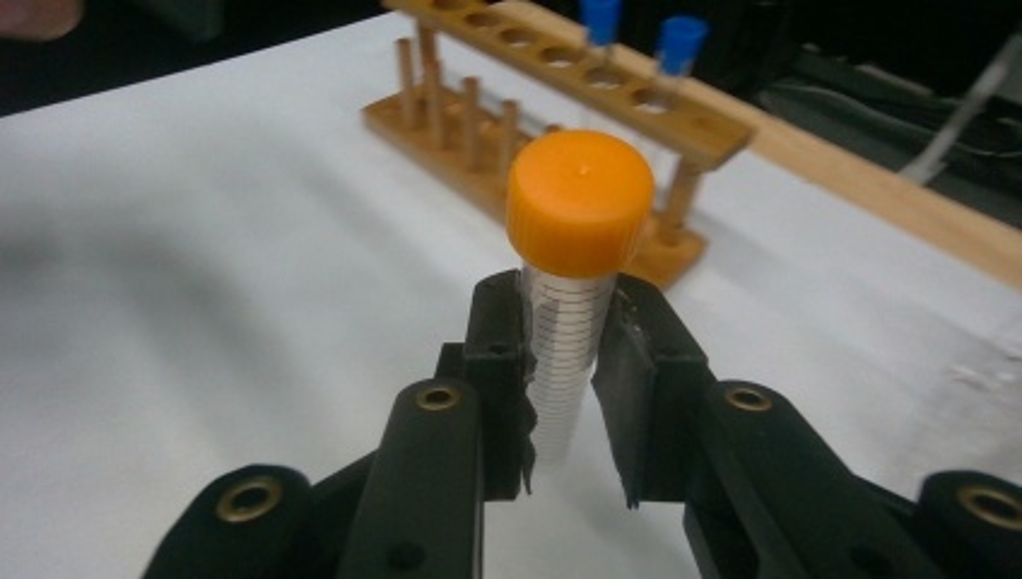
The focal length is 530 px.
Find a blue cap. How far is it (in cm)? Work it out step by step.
Pixel: (683, 30)
Edge pixels: (659, 45), (700, 45)
Size in the image = 700 - 659 = 41 px
True size ≈ 1.7 cm
Depth = focal length * true size / size in the image = 530 * 1.7 / 41 = 22.0 cm
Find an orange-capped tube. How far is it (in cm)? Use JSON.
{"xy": [579, 177], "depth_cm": 6.1}
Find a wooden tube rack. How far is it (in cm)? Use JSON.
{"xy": [466, 138], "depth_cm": 30.4}
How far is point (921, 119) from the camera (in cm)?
160.8
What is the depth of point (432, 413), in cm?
6.7
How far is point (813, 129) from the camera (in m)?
1.54
